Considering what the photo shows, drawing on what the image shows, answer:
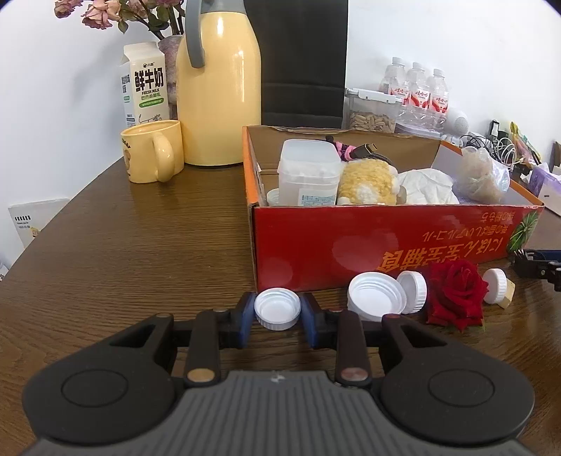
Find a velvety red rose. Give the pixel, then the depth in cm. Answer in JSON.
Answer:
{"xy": [456, 292], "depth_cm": 14.2}

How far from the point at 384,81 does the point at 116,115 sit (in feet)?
2.254

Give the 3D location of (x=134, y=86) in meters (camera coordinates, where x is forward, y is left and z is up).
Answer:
(0.357, 0.255, 0.261)

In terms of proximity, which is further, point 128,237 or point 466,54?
point 466,54

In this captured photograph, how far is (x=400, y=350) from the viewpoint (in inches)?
2.69

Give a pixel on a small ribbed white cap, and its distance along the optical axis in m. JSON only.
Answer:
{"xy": [278, 308], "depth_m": 0.146}

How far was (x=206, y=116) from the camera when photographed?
0.345 meters

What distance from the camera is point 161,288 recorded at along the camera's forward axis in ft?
0.600

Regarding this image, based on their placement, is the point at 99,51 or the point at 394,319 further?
the point at 99,51

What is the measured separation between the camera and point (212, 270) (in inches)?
7.92

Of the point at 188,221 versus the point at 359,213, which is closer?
the point at 359,213

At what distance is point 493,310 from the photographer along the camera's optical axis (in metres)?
0.158

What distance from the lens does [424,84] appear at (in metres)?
0.508

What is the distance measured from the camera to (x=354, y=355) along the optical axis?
0.070 meters

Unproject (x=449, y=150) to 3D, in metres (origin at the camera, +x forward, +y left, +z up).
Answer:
(0.343, -0.276, 0.135)

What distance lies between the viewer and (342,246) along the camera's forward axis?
15.9cm

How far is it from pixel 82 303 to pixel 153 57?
1.407 ft

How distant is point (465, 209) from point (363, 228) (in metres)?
0.087

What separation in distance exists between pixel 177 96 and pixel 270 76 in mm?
195
